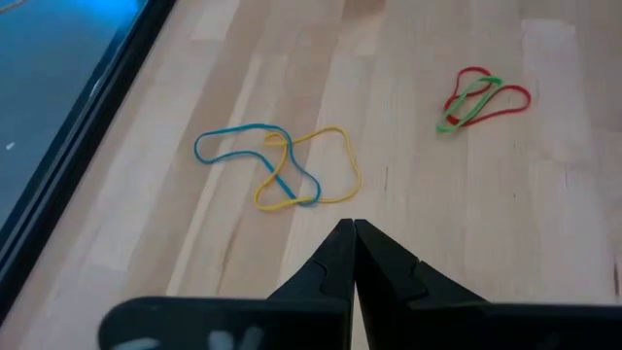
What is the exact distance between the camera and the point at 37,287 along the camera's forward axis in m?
0.288

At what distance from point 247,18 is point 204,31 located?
0.057 m

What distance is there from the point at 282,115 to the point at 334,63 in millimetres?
83

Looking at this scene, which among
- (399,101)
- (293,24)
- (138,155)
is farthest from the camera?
(293,24)

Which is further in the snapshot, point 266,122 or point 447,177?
point 266,122

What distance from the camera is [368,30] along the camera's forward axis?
352 mm

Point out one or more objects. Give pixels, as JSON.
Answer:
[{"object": "green band", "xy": [482, 97]}, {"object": "yellow band", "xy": [277, 170]}]

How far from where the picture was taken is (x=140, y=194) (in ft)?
1.021

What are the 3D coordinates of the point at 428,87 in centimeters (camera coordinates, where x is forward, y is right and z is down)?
(30.7, 11.2, -8.8)

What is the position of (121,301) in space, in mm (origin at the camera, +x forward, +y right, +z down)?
(271, -167, 108)

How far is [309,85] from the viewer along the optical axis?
33.3cm

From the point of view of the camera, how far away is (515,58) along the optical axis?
30.4 cm

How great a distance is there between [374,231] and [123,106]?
377mm

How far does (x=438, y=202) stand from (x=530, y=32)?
0.690ft

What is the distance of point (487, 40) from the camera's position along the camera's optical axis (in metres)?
0.319

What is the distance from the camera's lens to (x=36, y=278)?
0.958 feet

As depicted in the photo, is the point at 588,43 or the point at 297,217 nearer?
the point at 297,217

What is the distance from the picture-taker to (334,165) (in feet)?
0.948
